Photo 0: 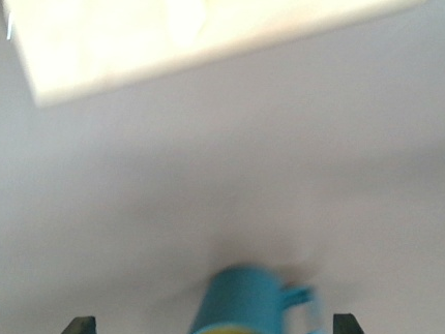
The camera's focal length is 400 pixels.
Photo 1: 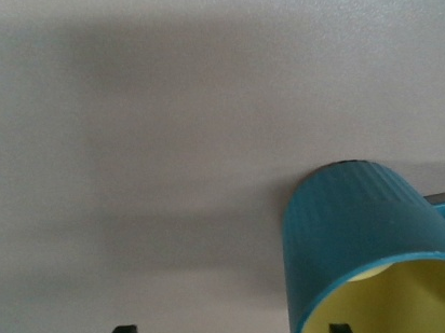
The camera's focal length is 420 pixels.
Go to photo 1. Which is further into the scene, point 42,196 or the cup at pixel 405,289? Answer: Point 42,196
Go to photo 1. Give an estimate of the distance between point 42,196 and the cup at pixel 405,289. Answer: 18.9 cm
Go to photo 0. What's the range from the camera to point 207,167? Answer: 34.6 cm
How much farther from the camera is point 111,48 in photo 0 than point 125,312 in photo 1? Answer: 7.7 cm
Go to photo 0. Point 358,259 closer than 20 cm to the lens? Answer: No
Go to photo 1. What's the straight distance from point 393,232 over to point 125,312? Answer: 17.0 cm
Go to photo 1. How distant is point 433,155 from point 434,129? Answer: 1.4 cm
